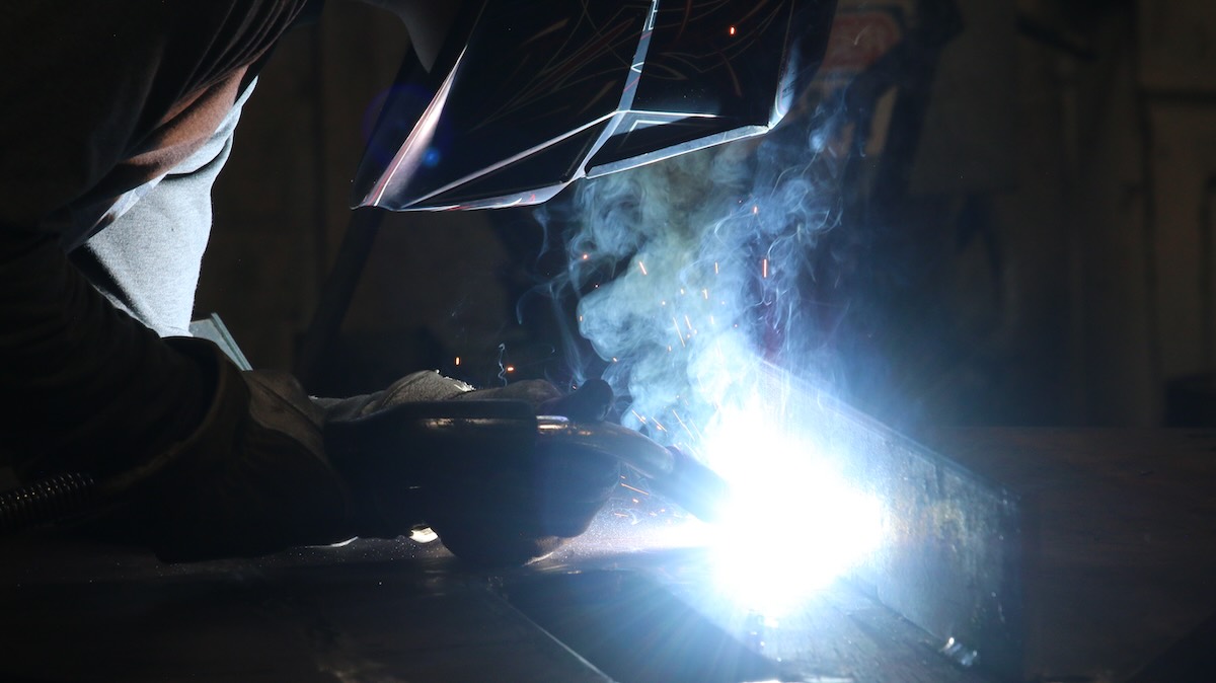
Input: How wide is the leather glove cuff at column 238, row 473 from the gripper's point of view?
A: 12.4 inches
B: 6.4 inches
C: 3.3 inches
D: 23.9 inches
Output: B
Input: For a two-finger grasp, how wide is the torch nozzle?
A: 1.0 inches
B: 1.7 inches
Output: A
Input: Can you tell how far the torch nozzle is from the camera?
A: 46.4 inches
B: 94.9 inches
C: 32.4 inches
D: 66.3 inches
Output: A
